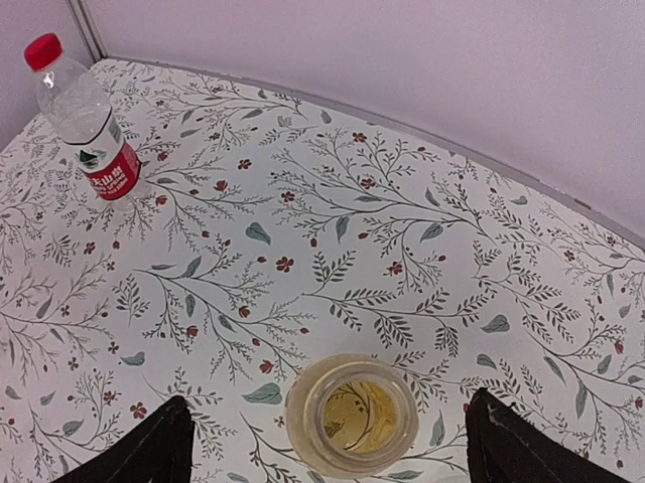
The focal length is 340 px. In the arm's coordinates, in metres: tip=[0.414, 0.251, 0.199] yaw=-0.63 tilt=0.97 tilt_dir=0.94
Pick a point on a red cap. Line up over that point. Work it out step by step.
Red cap: pixel (50, 52)
Spot straight below the gripper: (327, 420)
Offset right in the picture ≈ -0.214 m
Offset up in the picture ≈ 0.221 m
Picture right, in the arm's axes = (cos(yaw), sin(yaw)) = (cos(-0.63), sin(-0.63)) = (0.808, -0.589)
Picture up, in the arm's axes = (-sin(yaw), cos(yaw)) = (0.589, 0.808)
Move = offset right · picture right + offset up · picture up = -0.214 · (0.808, -0.589) + 0.221 · (0.589, 0.808) = (-0.043, 0.305) m
Goal = tip + move = (0.414, 0.251) + (-0.043, 0.305) = (0.371, 0.556) m
Distance to move = √((-0.043)² + 0.305²) = 0.308 m
Lined up before the move (within 0.02 m)? 0.308 ≥ 0.02, so no
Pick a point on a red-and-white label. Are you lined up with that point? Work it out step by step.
Red-and-white label: pixel (111, 165)
Spot straight below the gripper: (327, 420)
Offset right in the picture ≈ -0.212 m
Offset up in the picture ≈ 0.214 m
Picture right, in the arm's axes = (cos(yaw), sin(yaw)) = (cos(-0.63), sin(-0.63)) = (0.808, -0.589)
Picture up, in the arm's axes = (-sin(yaw), cos(yaw)) = (0.589, 0.808)
Move = offset right · picture right + offset up · picture up = -0.212 · (0.808, -0.589) + 0.214 · (0.589, 0.808) = (-0.045, 0.298) m
Goal = tip + move = (0.414, 0.251) + (-0.045, 0.298) = (0.369, 0.549) m
Distance to move = √((-0.045)² + 0.298²) = 0.301 m
Lined up (within 0.02 m)? 0.301 ≥ 0.02, so no
